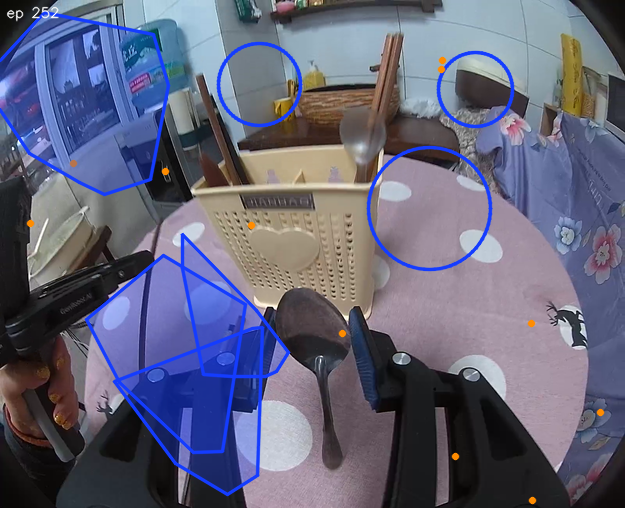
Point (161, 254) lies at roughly thirty-eight centimetres from the camera.
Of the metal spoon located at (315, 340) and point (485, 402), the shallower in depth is point (485, 402).
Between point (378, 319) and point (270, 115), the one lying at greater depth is point (270, 115).
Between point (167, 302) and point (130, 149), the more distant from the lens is point (130, 149).
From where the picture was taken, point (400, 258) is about thirty centimetres away.
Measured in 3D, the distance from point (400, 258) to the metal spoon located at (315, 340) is twenty-one centimetres.
